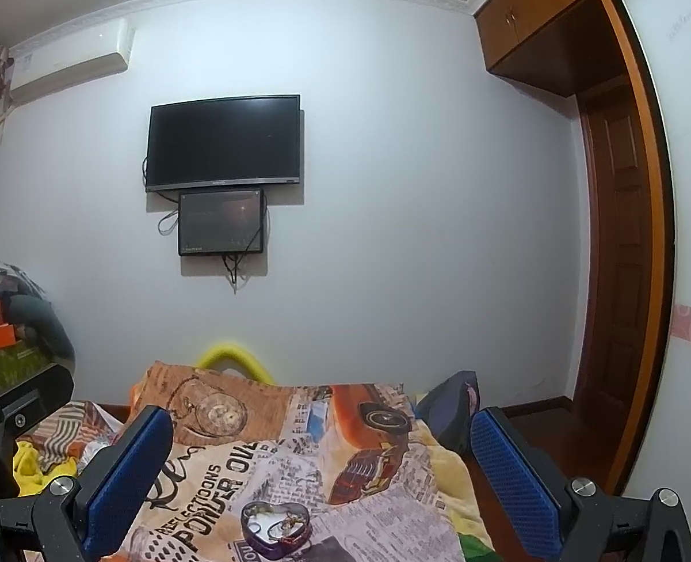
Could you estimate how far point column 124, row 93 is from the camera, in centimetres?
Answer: 142.2
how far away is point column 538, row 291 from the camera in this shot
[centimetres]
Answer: 186.5
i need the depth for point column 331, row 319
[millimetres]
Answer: 1681
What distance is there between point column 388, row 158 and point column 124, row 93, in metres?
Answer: 1.430
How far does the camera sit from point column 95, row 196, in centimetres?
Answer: 144.6
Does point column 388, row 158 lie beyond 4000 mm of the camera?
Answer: no
